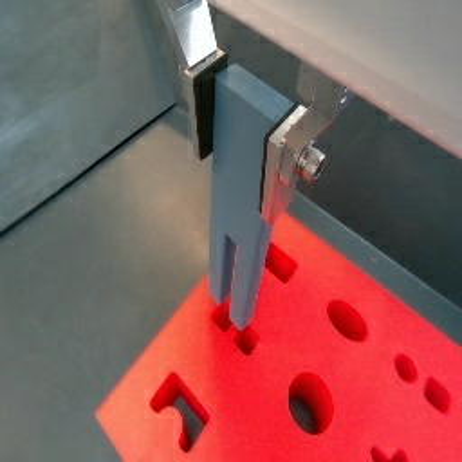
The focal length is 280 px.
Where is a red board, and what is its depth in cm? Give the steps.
Pixel: (378, 383)
Endpoints: (154, 339), (448, 339)
Apparent size = 448 - 154 = 294 px
Real size: about 25.8 cm
Depth = focal length * real size / apparent size = 280 * 25.8 / 294 = 24.6 cm
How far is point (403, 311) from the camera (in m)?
0.259
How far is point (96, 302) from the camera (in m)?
0.308
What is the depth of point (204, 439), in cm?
20.3
